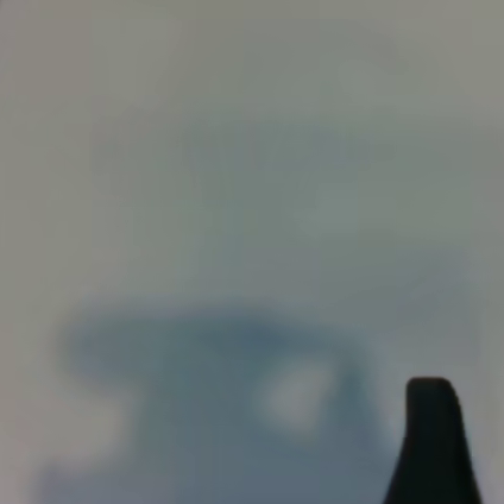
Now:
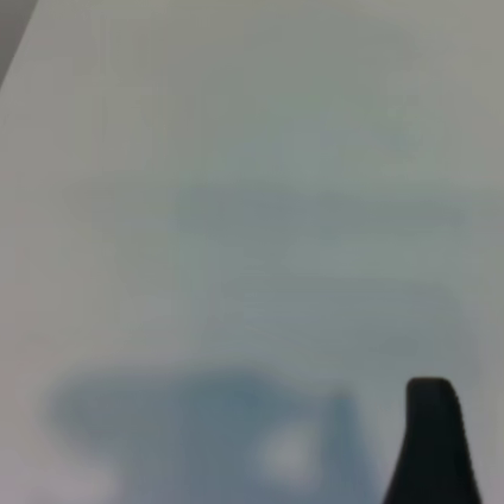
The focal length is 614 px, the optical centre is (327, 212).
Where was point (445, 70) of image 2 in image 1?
[454, 12]
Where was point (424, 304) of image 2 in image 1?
[429, 270]
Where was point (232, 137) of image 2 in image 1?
[226, 90]
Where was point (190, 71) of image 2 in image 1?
[180, 17]
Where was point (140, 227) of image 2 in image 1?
[131, 190]
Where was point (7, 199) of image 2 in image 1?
out of view
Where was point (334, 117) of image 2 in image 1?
[335, 66]
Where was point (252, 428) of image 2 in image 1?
[252, 400]
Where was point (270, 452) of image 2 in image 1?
[270, 424]
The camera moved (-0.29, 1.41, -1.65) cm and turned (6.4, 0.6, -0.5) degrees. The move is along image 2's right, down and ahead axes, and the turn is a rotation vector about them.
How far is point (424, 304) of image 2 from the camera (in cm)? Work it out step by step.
In image 1: (429, 270)
Lens distortion: small
Corrected for the turn = (429, 270) rotated by (-6.4, -0.6, 0.5) degrees = (423, 341)
Shift in y = 341 - 304 = 37 px
Pixels from centre = 341 - 212 = 129 px
Depth = (focal length × move down - pixels from centre × move ahead) / shift = (614 × 1.41 - 129 × (-1.65)) / 37 = (865.74 - (-212.85)) / 37 = 1078.59 / 37 = 29.2 cm
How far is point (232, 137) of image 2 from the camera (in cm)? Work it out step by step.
In image 1: (226, 90)
Lens distortion: small
Corrected for the turn = (226, 90) rotated by (-6.4, -0.6, 0.5) degrees = (222, 159)
Shift in y = 159 - 137 = 22 px
Pixels from centre = 159 - 212 = -53 px
Depth = (focal length × move down - pixels from centre × move ahead) / shift = (614 × 1.41 - (-53) × (-1.65)) / 22 = (865.74 - 87.45) / 22 = 778.29 / 22 = 35.4 cm
